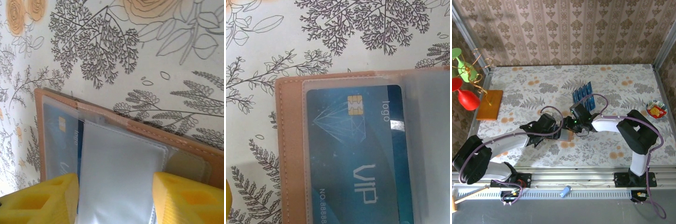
The gap from the gripper tips to the holder at pixel (289, 155) is around 5.0 cm.
